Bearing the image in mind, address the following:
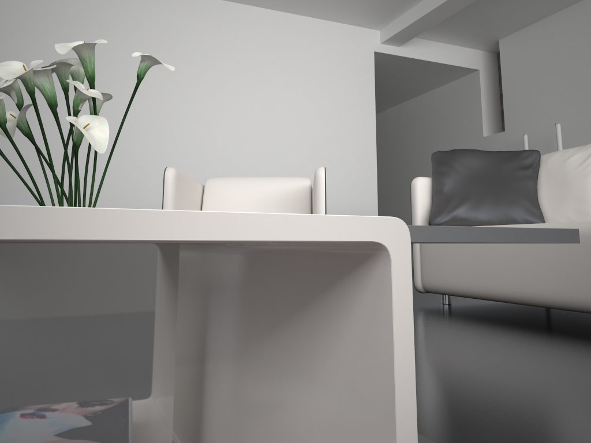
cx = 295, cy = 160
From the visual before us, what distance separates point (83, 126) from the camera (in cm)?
120

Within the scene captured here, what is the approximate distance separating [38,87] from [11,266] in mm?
820

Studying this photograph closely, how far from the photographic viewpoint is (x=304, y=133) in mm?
4774

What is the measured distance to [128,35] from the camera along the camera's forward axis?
14.0ft

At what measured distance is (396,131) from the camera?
7.23 m

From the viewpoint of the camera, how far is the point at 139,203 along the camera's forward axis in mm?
4088

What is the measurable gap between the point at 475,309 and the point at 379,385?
7.44 ft

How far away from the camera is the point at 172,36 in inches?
173

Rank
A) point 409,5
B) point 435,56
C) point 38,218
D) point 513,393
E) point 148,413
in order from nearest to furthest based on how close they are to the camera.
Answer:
point 38,218 → point 148,413 → point 513,393 → point 409,5 → point 435,56

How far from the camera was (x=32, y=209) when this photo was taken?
23cm

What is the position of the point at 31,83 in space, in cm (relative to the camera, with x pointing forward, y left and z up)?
(110, 57, 17)

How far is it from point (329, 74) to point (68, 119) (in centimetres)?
400

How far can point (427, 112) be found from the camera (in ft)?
21.7

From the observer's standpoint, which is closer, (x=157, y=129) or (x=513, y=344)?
(x=513, y=344)

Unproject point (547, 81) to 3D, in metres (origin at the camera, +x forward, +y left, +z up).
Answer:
(4.93, -2.44, 0.77)

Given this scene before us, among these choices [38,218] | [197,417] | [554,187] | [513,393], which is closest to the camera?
[38,218]

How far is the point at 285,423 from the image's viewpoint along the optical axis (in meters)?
0.43

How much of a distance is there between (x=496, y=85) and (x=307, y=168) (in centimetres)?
264

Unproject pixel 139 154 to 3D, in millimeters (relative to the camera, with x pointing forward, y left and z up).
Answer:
(4145, 1273, 46)

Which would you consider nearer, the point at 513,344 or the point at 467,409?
the point at 467,409

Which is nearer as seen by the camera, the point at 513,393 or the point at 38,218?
the point at 38,218

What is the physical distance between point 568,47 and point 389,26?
1.67 meters

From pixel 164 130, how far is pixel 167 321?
12.4ft
